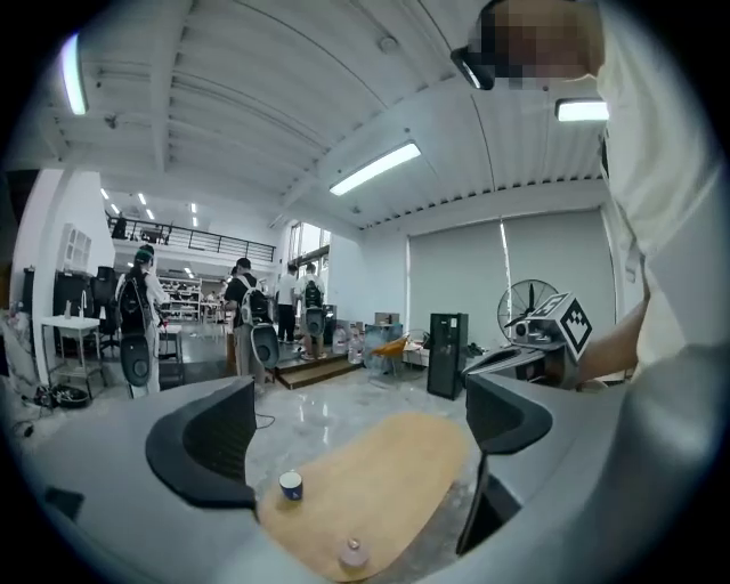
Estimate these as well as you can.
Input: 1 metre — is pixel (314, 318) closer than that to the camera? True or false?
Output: false
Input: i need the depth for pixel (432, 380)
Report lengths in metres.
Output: It's about 2.00 metres away.
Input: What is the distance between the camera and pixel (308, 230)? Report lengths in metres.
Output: It's about 6.16 metres away.
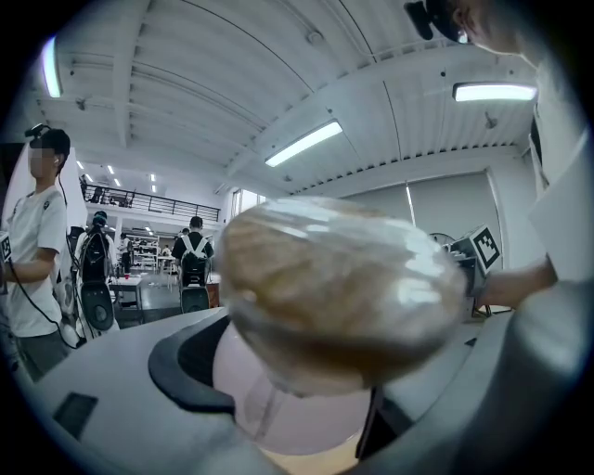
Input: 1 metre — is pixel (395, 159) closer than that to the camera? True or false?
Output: false
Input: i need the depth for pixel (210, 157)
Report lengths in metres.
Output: It's about 2.13 metres away.
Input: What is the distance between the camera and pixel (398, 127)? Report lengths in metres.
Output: It's about 1.45 metres away.
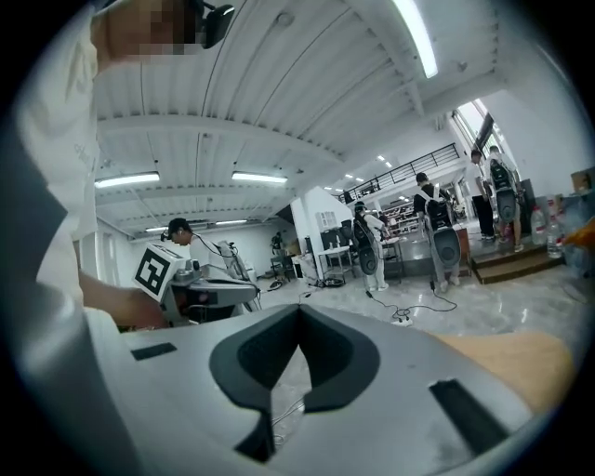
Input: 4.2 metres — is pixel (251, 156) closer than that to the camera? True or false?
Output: true
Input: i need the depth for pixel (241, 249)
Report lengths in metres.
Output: It's about 5.26 metres away.
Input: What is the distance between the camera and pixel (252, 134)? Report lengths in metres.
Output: It's about 1.71 metres away.
